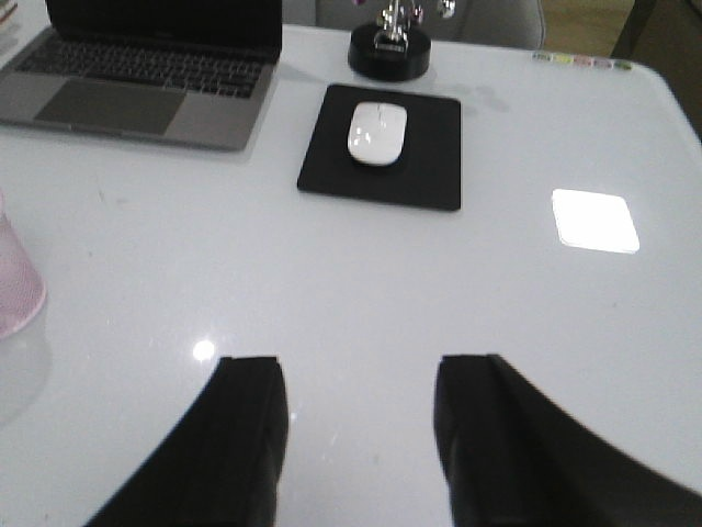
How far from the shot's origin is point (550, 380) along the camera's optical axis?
407 mm

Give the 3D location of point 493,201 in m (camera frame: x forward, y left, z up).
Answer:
(0.538, -0.145, 0.049)

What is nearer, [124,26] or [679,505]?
[679,505]

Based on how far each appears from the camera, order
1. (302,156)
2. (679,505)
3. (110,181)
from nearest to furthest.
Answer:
(679,505)
(110,181)
(302,156)

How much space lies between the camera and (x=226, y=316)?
42.5 centimetres

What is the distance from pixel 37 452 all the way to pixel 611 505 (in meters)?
0.377

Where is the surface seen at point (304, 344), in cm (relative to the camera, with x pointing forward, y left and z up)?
(41.3, 3.3, -7.1)

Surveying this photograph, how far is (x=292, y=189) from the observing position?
531mm

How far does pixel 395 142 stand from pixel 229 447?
1.631ft

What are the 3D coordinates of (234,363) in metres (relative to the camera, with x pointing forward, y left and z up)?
(0.108, 0.023, -0.022)

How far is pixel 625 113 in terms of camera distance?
2.165 feet

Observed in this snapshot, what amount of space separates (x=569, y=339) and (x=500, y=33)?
0.542 m

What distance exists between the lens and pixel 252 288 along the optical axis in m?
0.446

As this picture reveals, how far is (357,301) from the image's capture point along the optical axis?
44.4 centimetres

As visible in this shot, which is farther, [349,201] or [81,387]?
[349,201]

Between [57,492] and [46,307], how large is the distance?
0.481ft

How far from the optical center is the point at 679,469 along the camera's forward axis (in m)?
0.367

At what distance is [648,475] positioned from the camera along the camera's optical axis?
7.2cm

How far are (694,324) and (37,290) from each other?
0.527 m

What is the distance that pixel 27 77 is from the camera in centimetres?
61.3

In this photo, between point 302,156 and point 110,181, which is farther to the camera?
point 302,156

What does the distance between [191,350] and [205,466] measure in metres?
0.340

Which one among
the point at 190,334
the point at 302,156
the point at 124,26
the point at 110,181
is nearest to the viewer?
the point at 190,334
